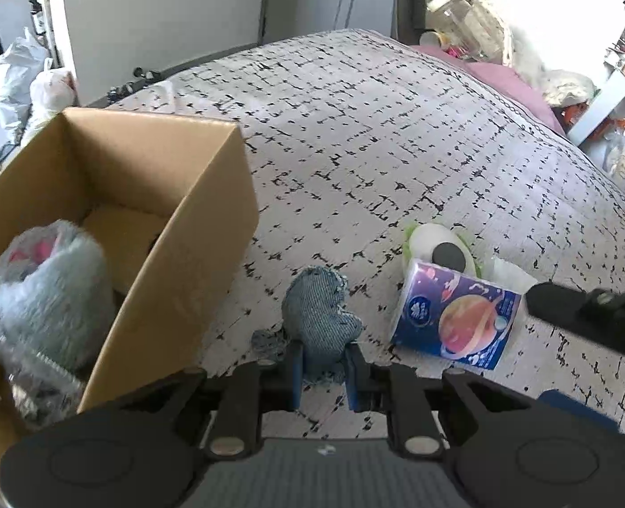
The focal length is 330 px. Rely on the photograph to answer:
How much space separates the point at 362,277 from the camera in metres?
0.221

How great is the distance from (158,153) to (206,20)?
1381 millimetres

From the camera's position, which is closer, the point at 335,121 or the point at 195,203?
the point at 195,203

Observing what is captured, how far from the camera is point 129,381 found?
0.099 m

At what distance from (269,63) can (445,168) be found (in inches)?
10.80

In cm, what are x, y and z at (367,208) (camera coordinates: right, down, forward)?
(4.4, -3.7, 26.3)

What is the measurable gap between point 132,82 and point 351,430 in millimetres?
1352

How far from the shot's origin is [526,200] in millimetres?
299

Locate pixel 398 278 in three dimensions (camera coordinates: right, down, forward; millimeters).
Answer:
(59, 17, 222)

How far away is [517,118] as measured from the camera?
427 millimetres

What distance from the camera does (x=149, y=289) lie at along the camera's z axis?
108 millimetres

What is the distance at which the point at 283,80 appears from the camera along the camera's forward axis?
0.382 metres

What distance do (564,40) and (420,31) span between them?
471 millimetres

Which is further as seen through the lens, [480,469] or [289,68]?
[289,68]

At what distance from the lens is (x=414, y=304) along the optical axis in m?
0.177

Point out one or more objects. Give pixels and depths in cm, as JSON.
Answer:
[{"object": "blue denim stuffed toy", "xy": [320, 320], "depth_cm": 14.2}, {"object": "open brown cardboard box", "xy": [204, 257], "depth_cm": 14.8}]

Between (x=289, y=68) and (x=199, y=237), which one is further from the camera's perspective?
(x=289, y=68)

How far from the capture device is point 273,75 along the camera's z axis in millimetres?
385
